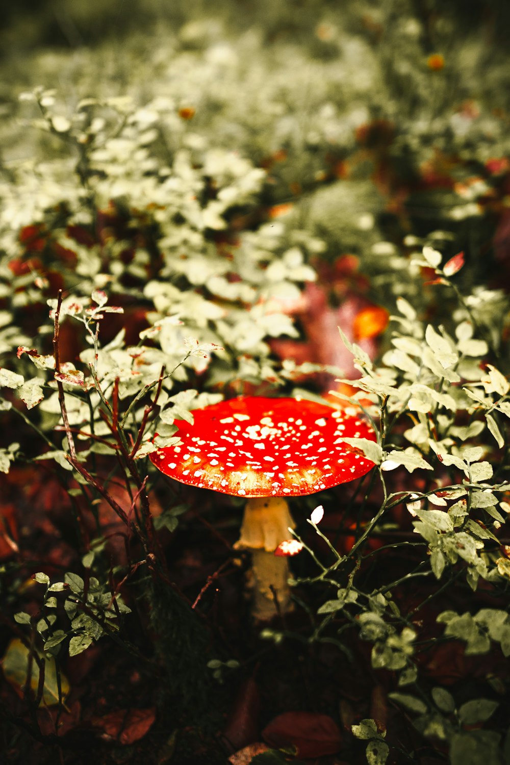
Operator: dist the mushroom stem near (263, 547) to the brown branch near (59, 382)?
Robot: 15.4 centimeters
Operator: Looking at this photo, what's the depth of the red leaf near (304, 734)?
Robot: 28.4 centimeters
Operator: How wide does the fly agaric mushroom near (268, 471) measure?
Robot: 11.3 centimeters
